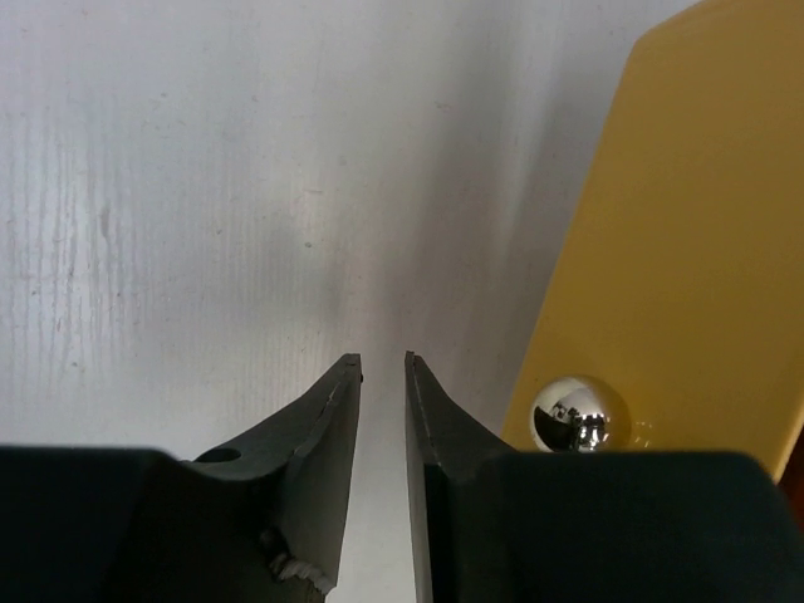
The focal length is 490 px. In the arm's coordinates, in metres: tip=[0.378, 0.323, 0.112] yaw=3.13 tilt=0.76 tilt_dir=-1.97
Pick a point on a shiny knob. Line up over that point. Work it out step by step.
Shiny knob: pixel (579, 412)
Where the gripper would land: (326, 308)
Gap right in the image ≈ 0.031 m
Gap up in the image ≈ 0.001 m
Image right, in the arm's axes = (cos(yaw), sin(yaw)) = (cos(3.13), sin(3.13)) = (-1.000, 0.012)
Image up, in the arm's axes = (-sin(yaw), cos(yaw)) = (-0.012, -1.000)
Move = gap right · image right + gap up · image up = 0.031 · (-1.000, 0.012) + 0.001 · (-0.012, -1.000) = (-0.031, -0.001) m
Goal = tip + move = (0.378, 0.323) + (-0.031, -0.001) = (0.347, 0.322) m
Distance to move = √((-0.031)² + (-0.001)²) = 0.031 m
Lined up already (within 0.02 m)? 0.031 ≥ 0.02, so no
